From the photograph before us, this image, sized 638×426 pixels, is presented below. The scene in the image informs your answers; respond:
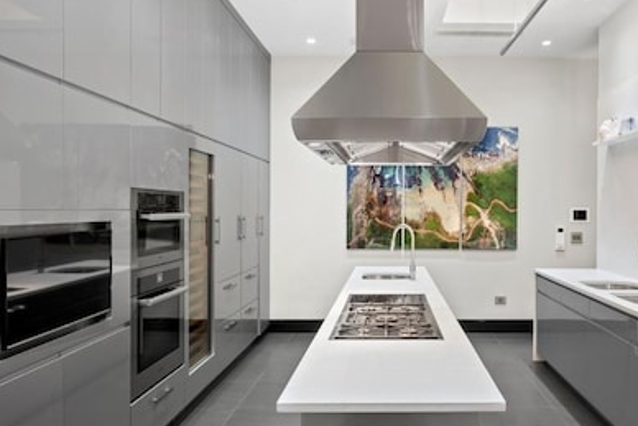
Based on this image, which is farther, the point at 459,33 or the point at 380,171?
the point at 380,171

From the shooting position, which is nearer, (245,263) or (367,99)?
(367,99)

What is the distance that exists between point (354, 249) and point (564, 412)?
2982 mm

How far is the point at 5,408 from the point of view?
1.96 meters

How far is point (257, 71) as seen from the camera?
549cm

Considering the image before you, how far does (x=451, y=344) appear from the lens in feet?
7.00

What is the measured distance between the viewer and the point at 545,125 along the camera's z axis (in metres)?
5.62

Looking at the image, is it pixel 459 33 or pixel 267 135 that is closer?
pixel 459 33

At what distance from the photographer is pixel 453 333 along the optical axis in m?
2.32

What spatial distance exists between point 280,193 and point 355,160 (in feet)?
9.07

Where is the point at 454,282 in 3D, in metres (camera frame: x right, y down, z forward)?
(1.57, 0.79, 5.78)

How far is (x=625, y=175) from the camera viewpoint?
13.1 ft

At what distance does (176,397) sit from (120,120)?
1.79 meters

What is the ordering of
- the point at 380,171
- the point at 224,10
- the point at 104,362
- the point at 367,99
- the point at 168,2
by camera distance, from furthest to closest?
the point at 380,171 > the point at 224,10 > the point at 168,2 > the point at 104,362 > the point at 367,99

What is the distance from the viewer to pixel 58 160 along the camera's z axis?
2260 millimetres

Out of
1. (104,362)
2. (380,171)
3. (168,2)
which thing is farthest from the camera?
(380,171)

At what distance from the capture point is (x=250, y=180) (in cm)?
530

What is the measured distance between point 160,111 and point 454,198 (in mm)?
3567

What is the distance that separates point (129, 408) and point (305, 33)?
3.70m

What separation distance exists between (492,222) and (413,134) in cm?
399

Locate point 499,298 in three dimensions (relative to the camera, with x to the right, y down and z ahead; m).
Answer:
(2.08, 0.98, 5.70)

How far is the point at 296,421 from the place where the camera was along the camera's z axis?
11.5ft

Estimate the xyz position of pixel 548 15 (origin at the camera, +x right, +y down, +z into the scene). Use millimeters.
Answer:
(2043, -1759, 4333)
